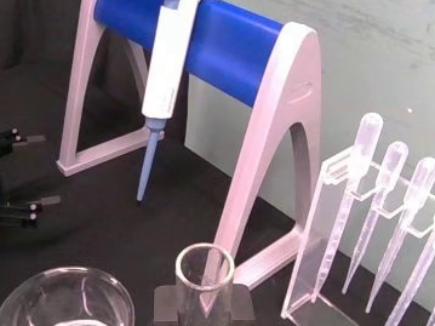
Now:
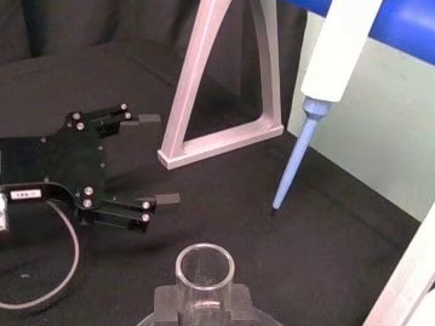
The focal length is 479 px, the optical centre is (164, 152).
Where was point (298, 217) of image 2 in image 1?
[170, 206]
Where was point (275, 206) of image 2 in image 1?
[139, 199]
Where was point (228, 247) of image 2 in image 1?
[112, 235]
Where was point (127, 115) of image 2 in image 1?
[18, 138]
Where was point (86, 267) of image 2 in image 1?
out of view
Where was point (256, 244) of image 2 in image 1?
[134, 230]
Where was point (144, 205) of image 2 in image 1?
[32, 207]
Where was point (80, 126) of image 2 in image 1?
out of view
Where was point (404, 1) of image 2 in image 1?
[201, 46]
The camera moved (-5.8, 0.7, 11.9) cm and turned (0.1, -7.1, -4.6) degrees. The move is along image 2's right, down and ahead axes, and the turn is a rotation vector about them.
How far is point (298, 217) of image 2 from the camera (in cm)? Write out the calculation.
In image 1: (170, 206)
Lens distortion: small
Corrected for the turn = (170, 206) rotated by (-0.1, 7.1, 4.6) degrees = (225, 210)
Disparity in x = 225 - 298 = -73 px
Pixels from centre = 225 - 164 = 61 px
Depth = (focal length · move right - pixels from centre · move ahead) / disparity = (479 · (-5.8) - 61 · 11.9) / (-73) = (-2778.2 - 725.9) / (-73) = -3504.1 / (-73) = 48.0 cm
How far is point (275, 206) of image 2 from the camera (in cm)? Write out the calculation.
In image 1: (139, 199)
Lens distortion: small
Corrected for the turn = (139, 199) rotated by (-0.1, 7.1, 4.6) degrees = (195, 200)
Disparity in x = 195 - 275 = -80 px
Pixels from centre = 195 - 164 = 31 px
Depth = (focal length · move right - pixels from centre · move ahead) / disparity = (479 · (-5.8) - 31 · 11.9) / (-80) = (-2778.2 - 368.9) / (-80) = -3147.1 / (-80) = 39.3 cm
